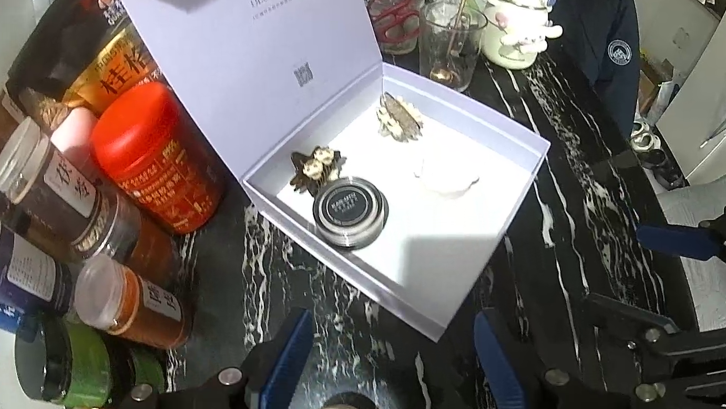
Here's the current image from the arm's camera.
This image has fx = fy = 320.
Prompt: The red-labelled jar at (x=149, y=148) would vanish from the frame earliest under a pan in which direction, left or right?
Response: right

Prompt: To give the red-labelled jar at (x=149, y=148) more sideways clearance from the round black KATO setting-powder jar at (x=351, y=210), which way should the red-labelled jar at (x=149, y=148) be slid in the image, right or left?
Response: left

